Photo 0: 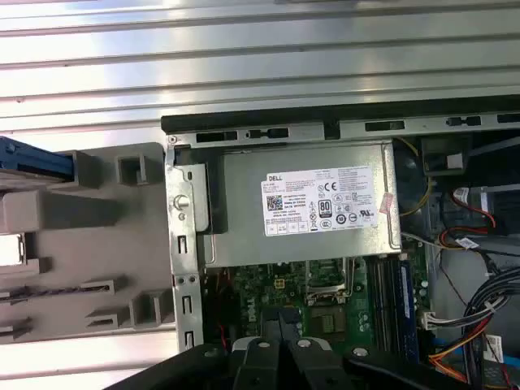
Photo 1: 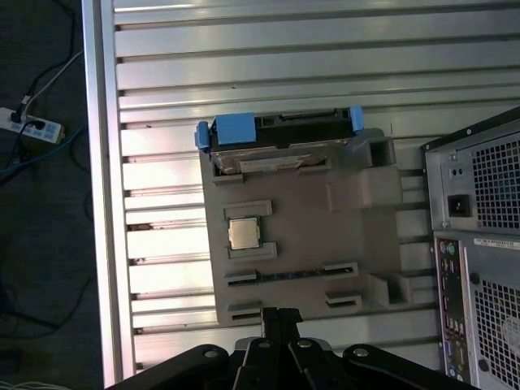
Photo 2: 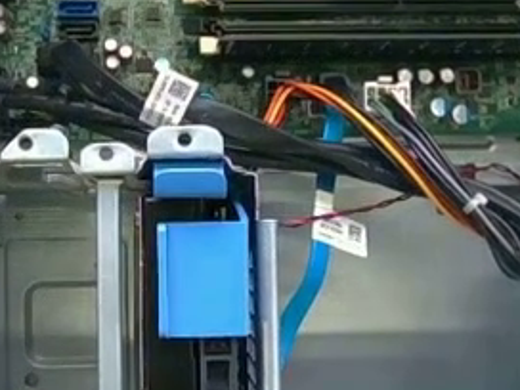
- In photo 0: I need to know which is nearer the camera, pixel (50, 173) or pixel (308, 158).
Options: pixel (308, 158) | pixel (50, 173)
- pixel (308, 158)
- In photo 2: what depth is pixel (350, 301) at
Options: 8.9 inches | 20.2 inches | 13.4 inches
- 13.4 inches
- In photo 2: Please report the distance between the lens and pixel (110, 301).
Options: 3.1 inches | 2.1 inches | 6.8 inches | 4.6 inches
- 6.8 inches
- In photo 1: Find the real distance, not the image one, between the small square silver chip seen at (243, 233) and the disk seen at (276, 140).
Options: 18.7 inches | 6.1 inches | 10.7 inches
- 6.1 inches
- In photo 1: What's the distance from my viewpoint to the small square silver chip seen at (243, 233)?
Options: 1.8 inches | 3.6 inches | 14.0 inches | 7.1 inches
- 14.0 inches
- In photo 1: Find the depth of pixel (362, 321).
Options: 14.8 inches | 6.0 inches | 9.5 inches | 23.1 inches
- 14.8 inches
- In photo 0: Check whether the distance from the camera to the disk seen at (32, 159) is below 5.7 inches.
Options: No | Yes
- No
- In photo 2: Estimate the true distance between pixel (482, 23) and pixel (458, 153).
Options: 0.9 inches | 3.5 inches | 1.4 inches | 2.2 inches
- 2.2 inches
